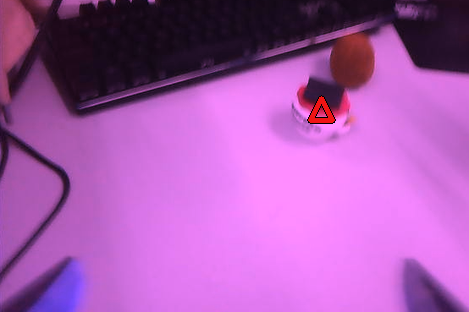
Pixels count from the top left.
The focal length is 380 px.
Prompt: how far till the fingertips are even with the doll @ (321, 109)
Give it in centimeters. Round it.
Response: Approx. 24 cm

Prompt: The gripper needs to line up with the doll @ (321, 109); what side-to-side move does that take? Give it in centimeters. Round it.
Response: 5 cm right

